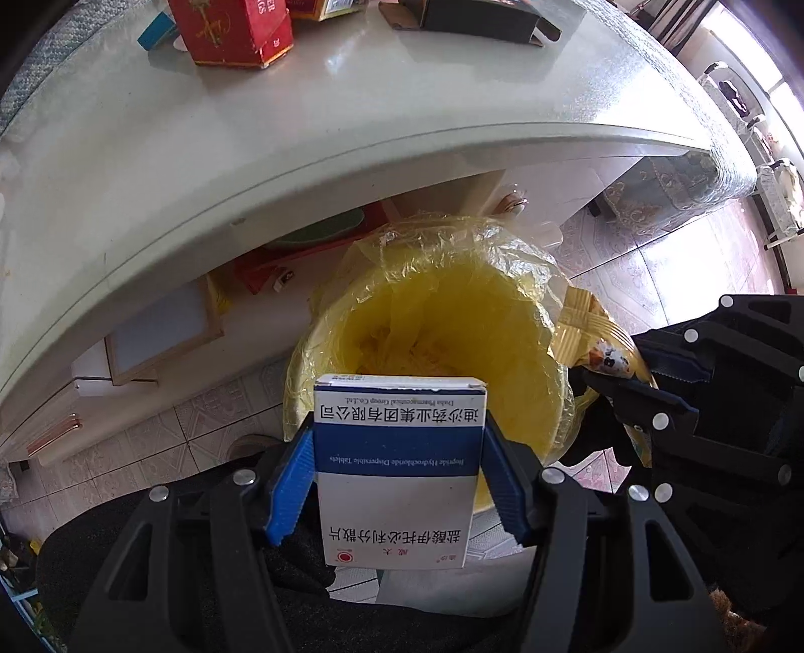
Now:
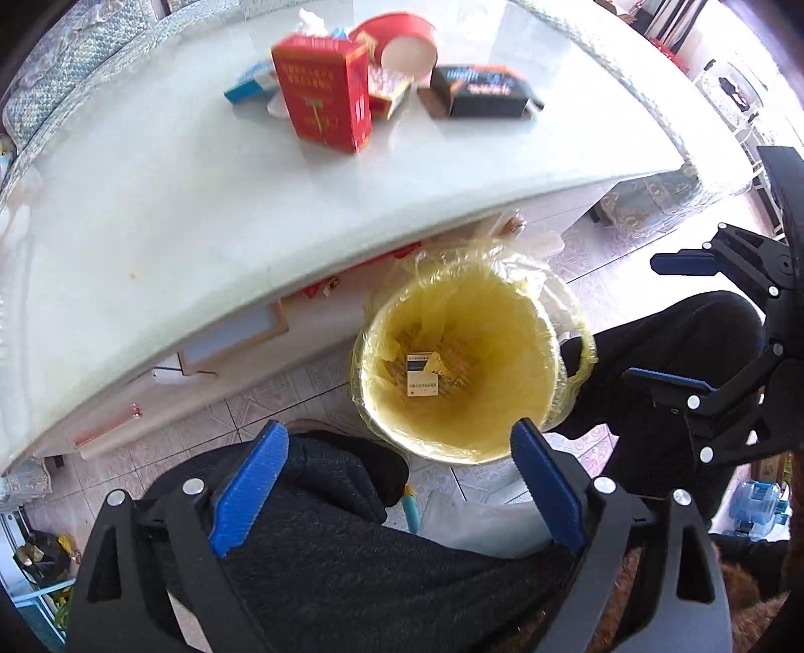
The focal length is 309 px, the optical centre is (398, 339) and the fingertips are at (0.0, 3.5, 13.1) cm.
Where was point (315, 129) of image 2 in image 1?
[209, 41]
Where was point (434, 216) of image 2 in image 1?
[387, 152]
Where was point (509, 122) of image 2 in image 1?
[509, 47]
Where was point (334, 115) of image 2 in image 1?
[225, 14]
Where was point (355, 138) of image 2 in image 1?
[256, 40]
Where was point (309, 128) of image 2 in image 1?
[204, 44]
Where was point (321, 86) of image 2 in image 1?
out of view
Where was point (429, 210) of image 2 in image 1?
[380, 143]
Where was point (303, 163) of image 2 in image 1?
[202, 93]
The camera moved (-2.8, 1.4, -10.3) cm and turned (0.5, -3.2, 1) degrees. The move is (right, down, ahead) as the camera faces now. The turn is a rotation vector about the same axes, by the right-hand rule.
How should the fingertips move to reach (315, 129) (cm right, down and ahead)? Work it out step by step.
In image 1: (209, 41)
Lens distortion: too large to triangulate
Depth by eye ≈ 18.5 cm
Right of the camera ≈ -6.1 cm
Down from the camera ≈ -15.7 cm
From the fingertips = (right, down, depth) − fingertips = (-6.1, -15.7, 18.5) − (0.0, 3.5, 13.1) = (-6.1, -19.2, 5.4) cm
Between the fingers? no
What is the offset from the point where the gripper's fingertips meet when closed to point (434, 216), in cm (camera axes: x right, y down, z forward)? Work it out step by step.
In image 1: (387, 152)
Lens distortion: too large to triangulate
Depth by eye ≈ 20.0 cm
Right of the camera ≈ 2.5 cm
Down from the camera ≈ -8.5 cm
From the fingertips = (right, down, depth) − fingertips = (2.5, -8.5, 20.0) − (0.0, 3.5, 13.1) = (2.5, -12.0, 6.9) cm
Between the fingers? no
